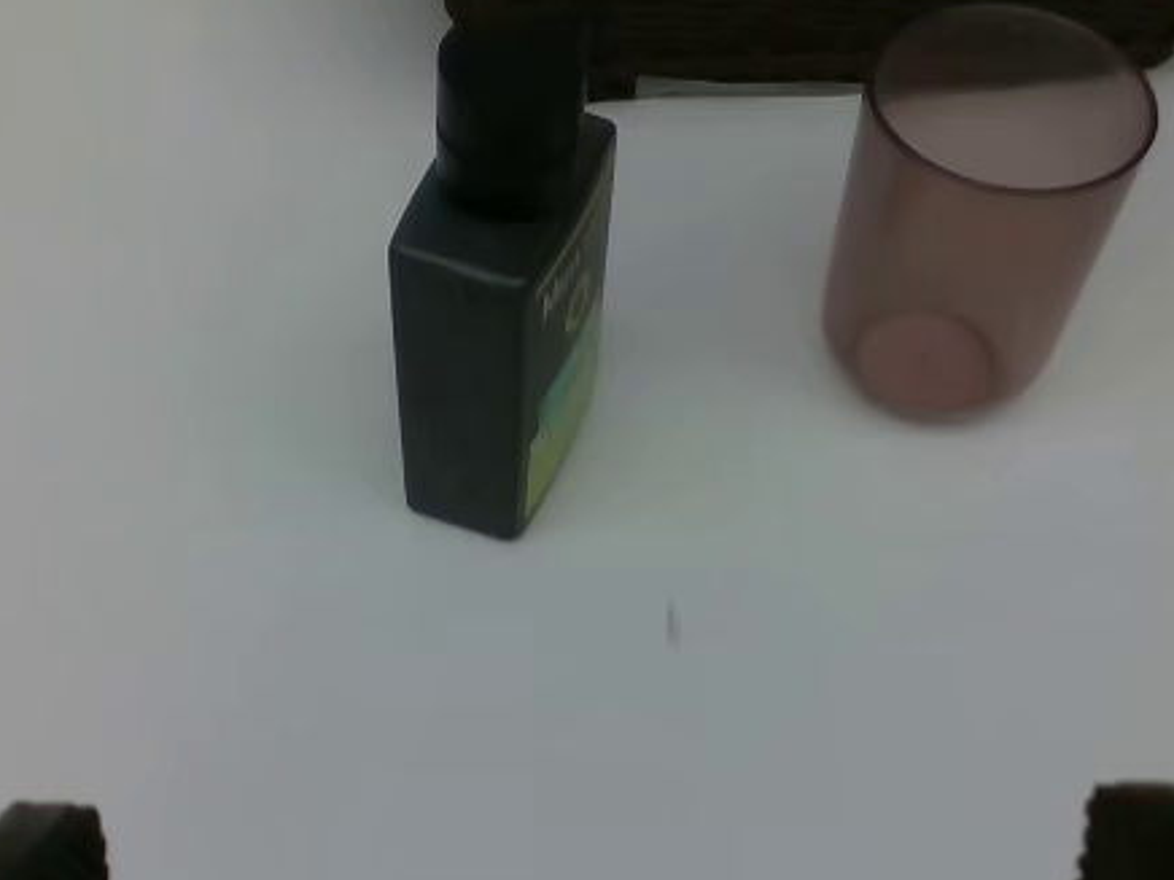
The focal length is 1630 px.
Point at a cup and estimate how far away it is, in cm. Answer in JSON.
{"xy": [984, 224], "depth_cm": 38.0}
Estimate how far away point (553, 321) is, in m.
0.366
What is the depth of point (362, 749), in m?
0.386
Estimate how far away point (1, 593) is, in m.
0.410
